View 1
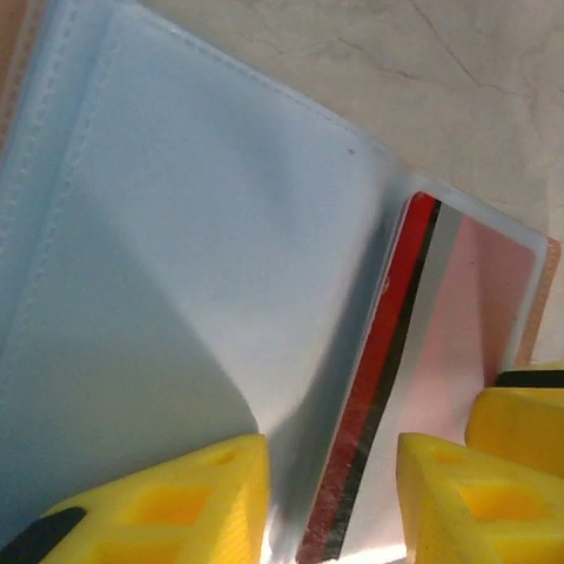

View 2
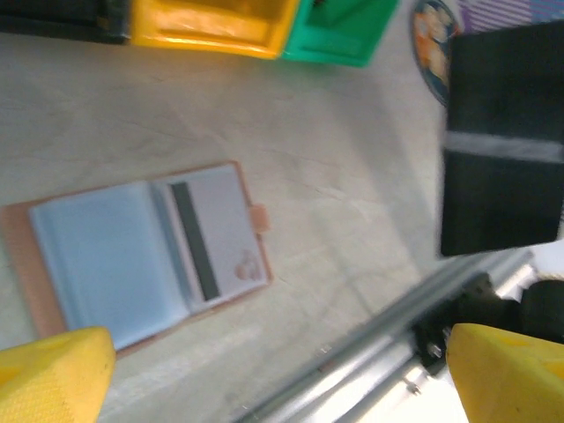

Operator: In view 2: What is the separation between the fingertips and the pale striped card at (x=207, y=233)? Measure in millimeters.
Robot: Around 163 millimetres, I'd say.
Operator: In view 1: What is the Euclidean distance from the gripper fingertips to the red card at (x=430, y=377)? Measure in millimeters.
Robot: That's about 35 millimetres.
